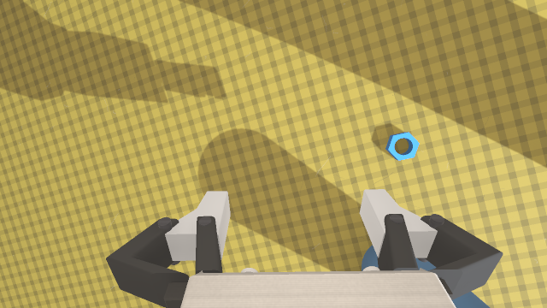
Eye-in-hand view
**How far ahead, along the approach direction, is the surface at (40,131) from the gripper fingers? (in millimetres) Format: JSON**
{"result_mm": 155}

**to reach the surface at (308,49) the gripper should move how much each direction in its frame
(in millimetres) Format: JSON Positive means left and up and forward.**
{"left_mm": -19, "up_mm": 45, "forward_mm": 136}

**What's the camera depth reading for the nut at (411,145)? (in millimetres) Format: JSON**
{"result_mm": 206}

**What distance is the surface at (455,166) from the robot's fingertips? (in millimetres) Format: JSON**
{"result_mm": 154}

